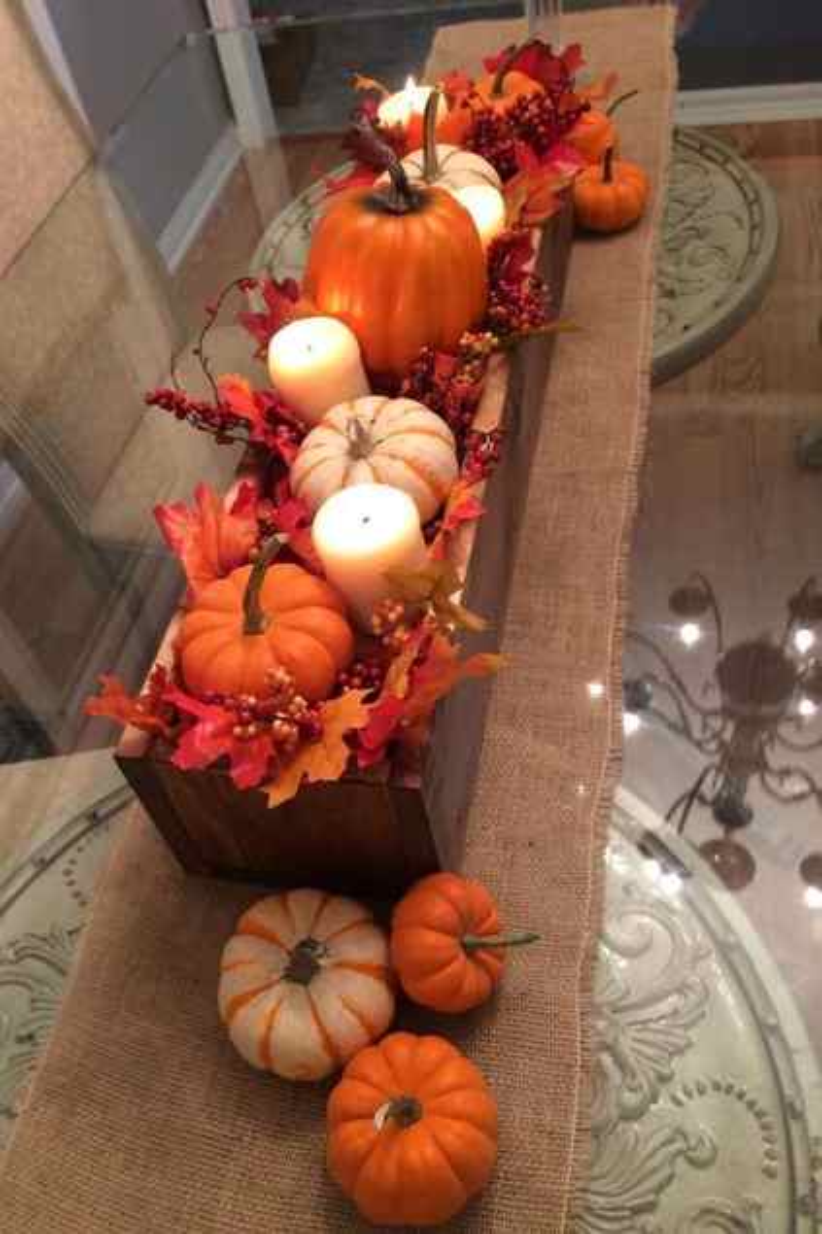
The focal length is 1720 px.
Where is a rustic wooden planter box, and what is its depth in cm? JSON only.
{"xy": [374, 803], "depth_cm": 98.1}
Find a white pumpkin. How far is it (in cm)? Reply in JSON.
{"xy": [306, 984], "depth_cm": 97.8}
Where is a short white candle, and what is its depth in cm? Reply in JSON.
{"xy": [368, 543], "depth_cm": 101.1}
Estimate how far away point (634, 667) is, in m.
1.229
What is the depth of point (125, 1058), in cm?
101.9
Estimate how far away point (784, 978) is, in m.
1.134
